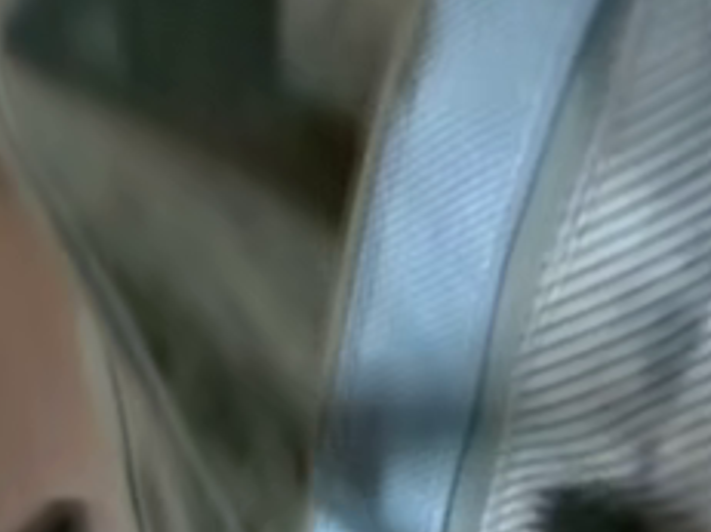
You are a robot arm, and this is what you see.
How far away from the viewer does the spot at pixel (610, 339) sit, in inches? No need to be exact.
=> 3
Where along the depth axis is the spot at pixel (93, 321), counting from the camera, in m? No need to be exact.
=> 0.15
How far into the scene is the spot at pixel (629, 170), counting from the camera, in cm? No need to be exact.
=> 8
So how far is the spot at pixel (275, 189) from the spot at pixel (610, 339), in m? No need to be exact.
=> 0.06
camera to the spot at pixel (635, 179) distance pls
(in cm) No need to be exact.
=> 8
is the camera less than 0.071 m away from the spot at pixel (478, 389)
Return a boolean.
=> False
